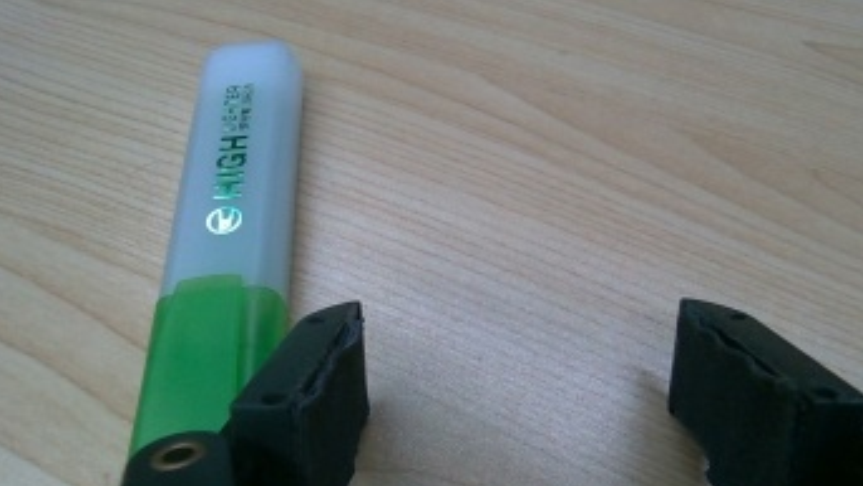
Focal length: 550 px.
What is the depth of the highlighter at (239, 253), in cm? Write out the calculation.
Physical size ≈ 2.4 cm
Endpoints: (171, 240), (290, 263)
Apparent size = √((290 - 171)² + (263 - 240)²) = 121 px
Distance = focal length · physical size / apparent size = 550 · 2.4 / 121 = 10.9 cm
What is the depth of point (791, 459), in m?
0.064
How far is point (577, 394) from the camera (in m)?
0.109
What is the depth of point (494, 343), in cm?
11.5
